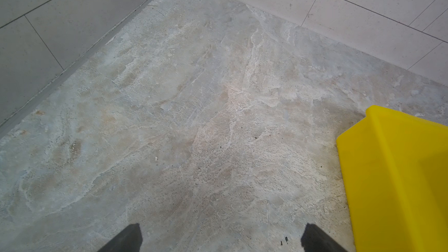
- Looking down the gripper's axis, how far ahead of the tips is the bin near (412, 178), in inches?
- 5.9 in
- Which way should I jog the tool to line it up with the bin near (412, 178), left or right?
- right
